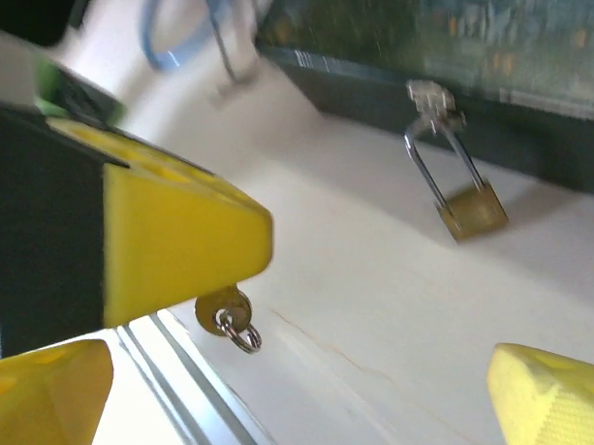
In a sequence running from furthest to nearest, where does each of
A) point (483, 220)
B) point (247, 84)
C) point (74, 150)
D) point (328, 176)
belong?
point (247, 84) → point (328, 176) → point (483, 220) → point (74, 150)

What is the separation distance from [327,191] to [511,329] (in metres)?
0.143

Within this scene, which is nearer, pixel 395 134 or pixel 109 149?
pixel 109 149

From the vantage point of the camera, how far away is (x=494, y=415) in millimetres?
193

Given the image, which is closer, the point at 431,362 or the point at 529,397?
the point at 529,397

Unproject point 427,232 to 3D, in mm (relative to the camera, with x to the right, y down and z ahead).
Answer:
(80, 6, 232)

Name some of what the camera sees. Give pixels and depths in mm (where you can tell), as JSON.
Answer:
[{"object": "padlock", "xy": [472, 211], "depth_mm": 203}, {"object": "key", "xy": [224, 314]}]

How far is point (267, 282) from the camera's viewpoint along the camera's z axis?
0.282 meters

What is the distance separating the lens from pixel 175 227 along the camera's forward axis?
0.273 ft

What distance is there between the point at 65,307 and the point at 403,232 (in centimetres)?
19.8

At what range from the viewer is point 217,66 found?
1.217ft

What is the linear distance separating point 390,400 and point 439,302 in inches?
2.49

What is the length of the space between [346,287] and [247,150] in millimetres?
148

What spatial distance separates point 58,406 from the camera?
0.247ft

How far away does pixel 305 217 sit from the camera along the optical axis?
0.915 feet

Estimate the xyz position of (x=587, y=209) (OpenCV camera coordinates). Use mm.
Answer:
(149, -6, 194)

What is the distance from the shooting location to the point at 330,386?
0.239 metres

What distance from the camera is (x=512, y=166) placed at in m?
0.208
